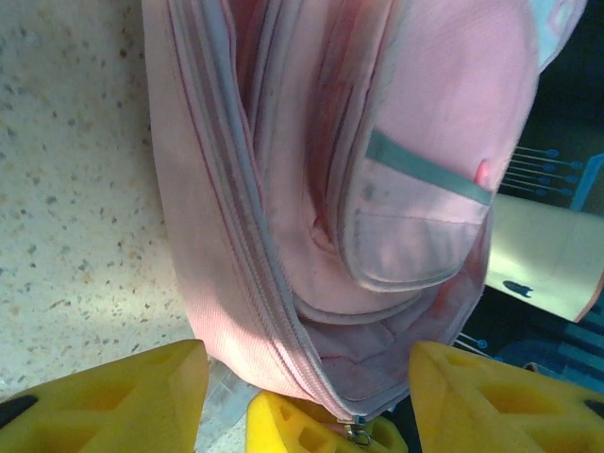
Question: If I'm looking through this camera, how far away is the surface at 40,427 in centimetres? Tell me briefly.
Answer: Roughly 5.8 centimetres.

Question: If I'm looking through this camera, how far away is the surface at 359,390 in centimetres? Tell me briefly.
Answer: Roughly 16.3 centimetres.

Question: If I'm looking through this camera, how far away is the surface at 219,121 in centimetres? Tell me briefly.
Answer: Roughly 9.2 centimetres.

